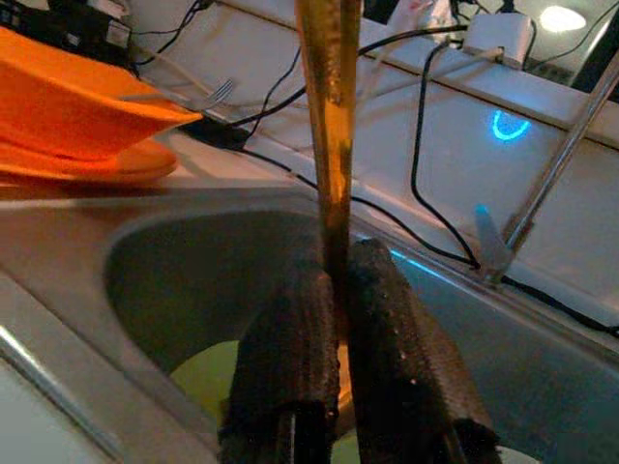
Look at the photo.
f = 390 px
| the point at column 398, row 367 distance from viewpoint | 61 millimeters |
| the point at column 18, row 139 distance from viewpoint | 242 millimeters |
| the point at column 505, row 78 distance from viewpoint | 449 millimeters |
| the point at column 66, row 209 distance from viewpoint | 216 millimeters |
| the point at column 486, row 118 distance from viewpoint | 468 millimeters |
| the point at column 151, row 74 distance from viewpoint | 669 millimeters |
